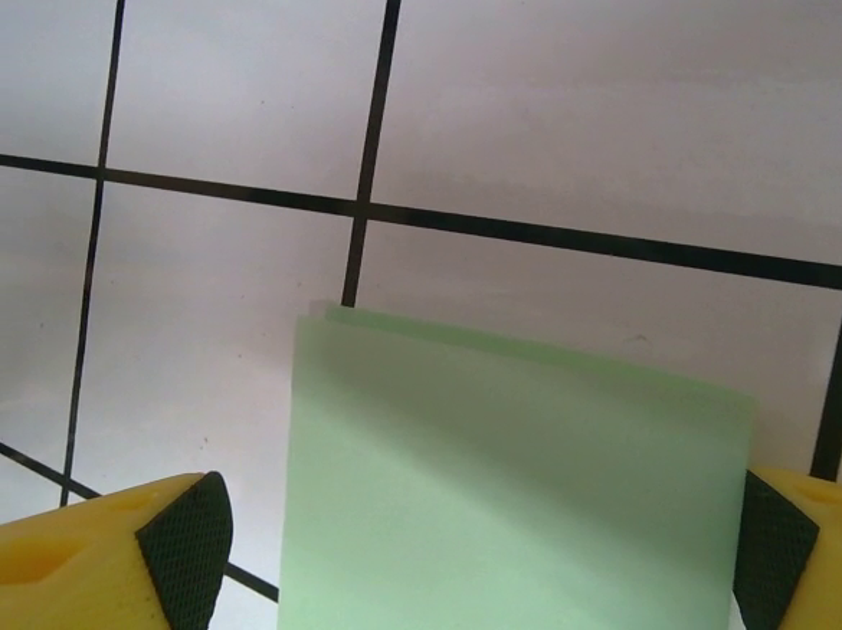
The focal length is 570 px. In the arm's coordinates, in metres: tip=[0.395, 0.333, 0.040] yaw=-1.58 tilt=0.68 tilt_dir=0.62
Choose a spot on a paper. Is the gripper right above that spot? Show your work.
Paper: pixel (484, 479)
Where the gripper would land: (525, 466)
Gap right in the picture: about -0.010 m
Gap up in the picture: about -0.003 m
Picture right, in the arm's axes = (cos(yaw), sin(yaw)) = (cos(-1.58), sin(-1.58)) = (-0.009, -1.000)
Picture up, in the arm's axes = (-sin(yaw), cos(yaw)) = (1.000, -0.009)
Move = gap right * picture right + gap up * picture up = -0.010 * (-0.009, -1.000) + (-0.003) * (1.000, -0.009) = (-0.003, 0.010) m
Target = tip + move = (0.395, 0.333) + (-0.003, 0.010) = (0.392, 0.343) m
Distance to move = sqrt((-0.003)^2 + 0.010^2) = 0.010 m
Lined up (within 0.02 m)? 0.010 < 0.02, so yes
